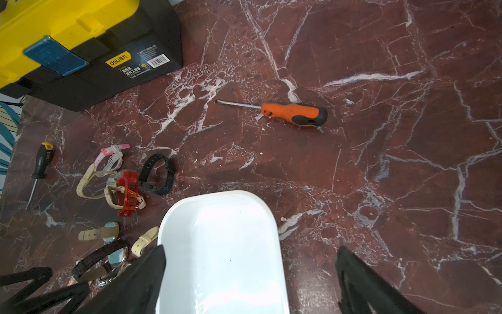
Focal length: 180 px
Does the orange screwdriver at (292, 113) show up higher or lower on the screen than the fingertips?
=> higher
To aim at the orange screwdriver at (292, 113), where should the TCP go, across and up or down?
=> right 6.8 centimetres / up 2.1 centimetres
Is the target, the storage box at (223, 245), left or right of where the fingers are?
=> left
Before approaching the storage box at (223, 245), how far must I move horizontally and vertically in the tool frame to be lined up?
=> left 3.7 centimetres / down 15.0 centimetres
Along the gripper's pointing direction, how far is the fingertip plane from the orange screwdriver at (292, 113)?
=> about 20.2 centimetres
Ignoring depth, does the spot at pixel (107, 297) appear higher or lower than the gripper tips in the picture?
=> lower
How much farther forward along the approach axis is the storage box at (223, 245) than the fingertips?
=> about 12.2 centimetres
